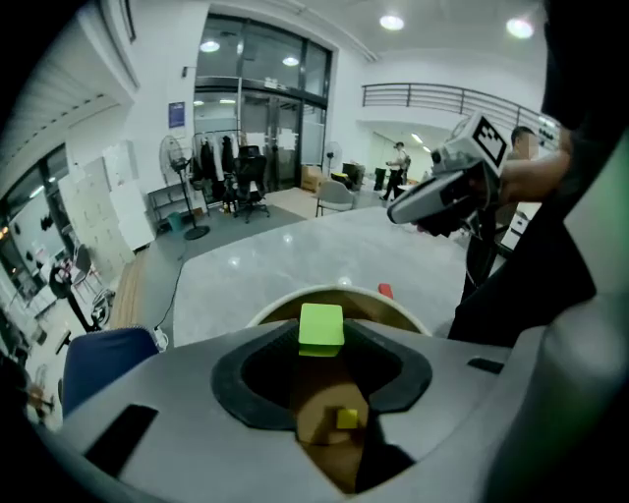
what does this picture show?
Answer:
a gripper's wide-angle view of a green block held over a table in a workspace with people and chairs in the background.
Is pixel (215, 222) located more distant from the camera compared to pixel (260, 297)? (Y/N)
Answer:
Y
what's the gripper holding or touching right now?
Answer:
a light green block
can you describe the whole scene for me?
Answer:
a fisheye view from a gripper looks over a pale table in a bright indoor space, with a green block at the jaws and a round container just beyond. someone on the right is holding a device with a black and white marker on it. farther back there are glass doors, a clothes rack, fans, chairs and other people.
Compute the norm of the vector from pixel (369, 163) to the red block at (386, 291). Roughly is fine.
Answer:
~6.8 m
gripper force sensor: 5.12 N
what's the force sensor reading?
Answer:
5.12 N
